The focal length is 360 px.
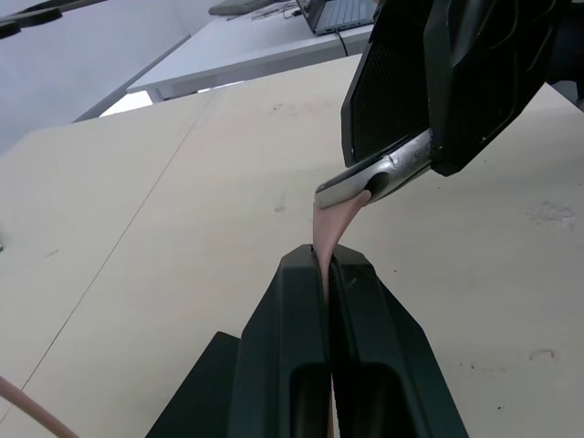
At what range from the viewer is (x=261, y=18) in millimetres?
1182

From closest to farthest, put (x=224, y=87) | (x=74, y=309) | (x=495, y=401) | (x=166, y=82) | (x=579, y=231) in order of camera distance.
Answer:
(x=495, y=401)
(x=579, y=231)
(x=74, y=309)
(x=224, y=87)
(x=166, y=82)

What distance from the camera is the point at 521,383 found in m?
0.156

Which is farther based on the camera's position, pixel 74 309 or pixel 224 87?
pixel 224 87

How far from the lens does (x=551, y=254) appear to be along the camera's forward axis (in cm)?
20.3

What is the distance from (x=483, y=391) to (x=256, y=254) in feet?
0.540

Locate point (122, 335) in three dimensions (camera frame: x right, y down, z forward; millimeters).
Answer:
(-114, 78, 242)

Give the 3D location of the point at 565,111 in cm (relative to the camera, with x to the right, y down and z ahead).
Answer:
(24.1, -9.5, 31.1)

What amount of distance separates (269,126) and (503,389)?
0.370m

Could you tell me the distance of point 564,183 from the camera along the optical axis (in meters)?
0.244

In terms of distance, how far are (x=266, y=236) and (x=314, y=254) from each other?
19.8cm

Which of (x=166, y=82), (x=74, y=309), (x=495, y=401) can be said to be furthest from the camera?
(x=166, y=82)

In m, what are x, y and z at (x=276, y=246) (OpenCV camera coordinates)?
(-0.010, 0.020, 0.269)

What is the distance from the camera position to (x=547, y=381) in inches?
6.05

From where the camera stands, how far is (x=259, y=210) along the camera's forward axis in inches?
12.27

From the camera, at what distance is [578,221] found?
21.6cm

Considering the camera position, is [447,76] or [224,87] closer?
[447,76]

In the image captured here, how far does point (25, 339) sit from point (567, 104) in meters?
0.490

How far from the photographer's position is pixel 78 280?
0.306 m

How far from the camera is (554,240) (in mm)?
210

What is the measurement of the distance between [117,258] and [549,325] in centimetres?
31.4

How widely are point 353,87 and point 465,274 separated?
13.6 centimetres

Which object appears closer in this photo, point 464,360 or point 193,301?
point 464,360
